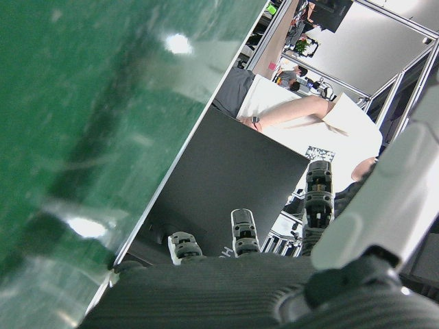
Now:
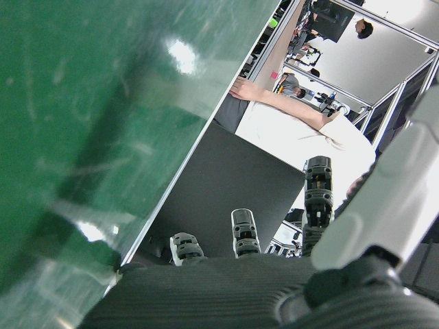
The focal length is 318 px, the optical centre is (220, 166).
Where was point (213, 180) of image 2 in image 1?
[212, 167]
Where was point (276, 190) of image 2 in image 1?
[276, 177]
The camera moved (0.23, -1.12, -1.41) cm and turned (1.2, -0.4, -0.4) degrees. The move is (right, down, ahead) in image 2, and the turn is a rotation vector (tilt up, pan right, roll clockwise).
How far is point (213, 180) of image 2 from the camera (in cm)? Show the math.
Match in image 1: (212, 167)
Lens distortion: small
Corrected for the turn = (212, 167) rotated by (-1.2, 0.4, 0.4) degrees = (214, 174)
Disparity in y = 174 - 180 = -6 px, too small to triangulate
Estimated depth: about 56.3 cm
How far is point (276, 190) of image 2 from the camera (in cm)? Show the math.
Match in image 1: (276, 177)
Lens distortion: small
Corrected for the turn = (276, 177) rotated by (-1.2, 0.4, 0.4) degrees = (278, 184)
Disparity in y = 184 - 190 = -6 px, too small to triangulate
Estimated depth: about 53.6 cm
